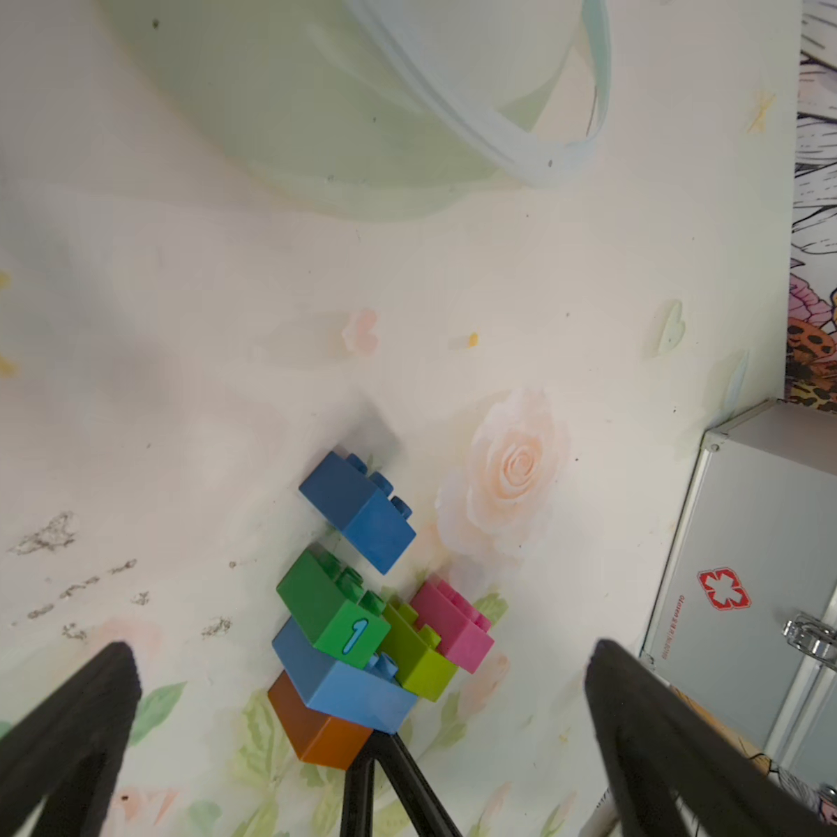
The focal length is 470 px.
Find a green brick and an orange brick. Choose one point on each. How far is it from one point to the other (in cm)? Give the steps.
Green brick: pixel (336, 612), depth ≈ 16.9 cm
Orange brick: pixel (327, 739), depth ≈ 18.7 cm
Gap across the image ≈ 5.5 cm
Depth gap = 18.7 - 16.9 = 1.8 cm
Distance = sqrt(gap across the image^2 + depth gap^2) = sqrt(5.5^2 + 1.8^2) = 5.8 cm
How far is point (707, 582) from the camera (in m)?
0.432
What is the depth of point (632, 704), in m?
0.086
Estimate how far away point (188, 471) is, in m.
0.154
